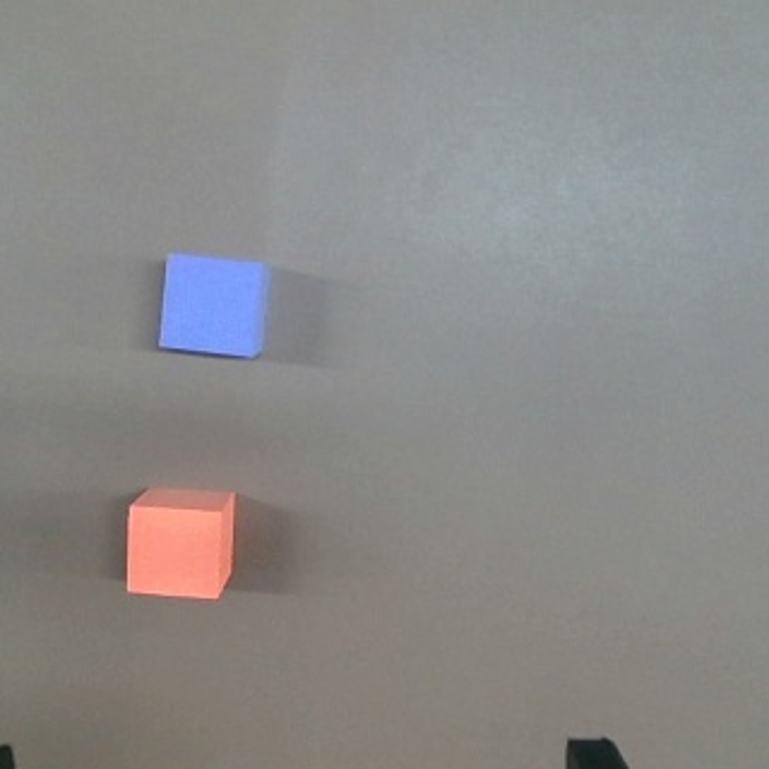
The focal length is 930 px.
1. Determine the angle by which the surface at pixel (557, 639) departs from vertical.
90°.
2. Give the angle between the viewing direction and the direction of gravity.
7°.
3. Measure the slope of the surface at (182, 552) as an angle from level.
0°.
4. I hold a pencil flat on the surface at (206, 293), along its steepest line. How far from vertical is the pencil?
89°.
